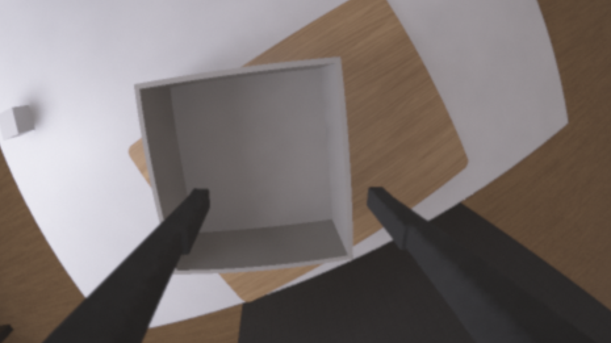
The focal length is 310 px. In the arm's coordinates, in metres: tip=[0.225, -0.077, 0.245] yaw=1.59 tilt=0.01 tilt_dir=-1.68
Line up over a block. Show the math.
Block: at (16, 121)
Going straight down, the gripper lands at: (279, 139)
Error right in the image ~ -0.302 m
Error up in the image ~ 0.022 m
Image right, in the arm's axes = (cos(yaw), sin(yaw)) = (cos(1.59), sin(1.59)) = (-0.019, 1.000)
Image up, in the arm's axes = (-sin(yaw), cos(yaw)) = (-1.000, -0.019)
Move = error right * image right + error up * image up = -0.302 * (-0.019, 1.000) + 0.022 * (-1.000, -0.019) = (-0.016, -0.302) m
Target = tip + move = (0.225, -0.077) + (-0.016, -0.302) = (0.209, -0.379) m
Distance to move = sqrt((-0.016)**2 + (-0.302)**2) = 0.302 m
Lined up to begin with (within 0.02 m)? 0.302 >= 0.02, so no
